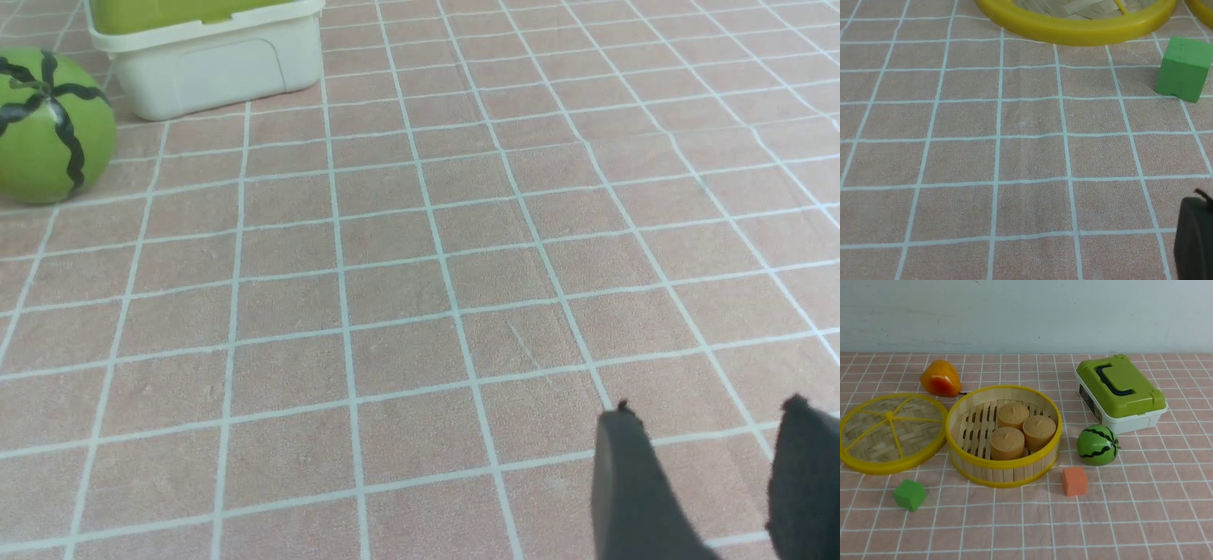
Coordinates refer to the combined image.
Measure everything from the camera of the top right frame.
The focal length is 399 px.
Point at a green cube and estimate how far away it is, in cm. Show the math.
Position in the image: (1184, 69)
Edges: (1176, 96), (1193, 39)
Span in pixels = √((1193 − 1176)² + (96 − 39)²) = 59 px
Physical span ≈ 4.6 cm
Distance from the camera = focal length × physical span ÷ span in pixels = 399 × 4.6 ÷ 59 = 31.1 cm
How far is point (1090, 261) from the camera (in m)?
0.217
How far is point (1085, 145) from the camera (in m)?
0.275
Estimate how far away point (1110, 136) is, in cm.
28.2
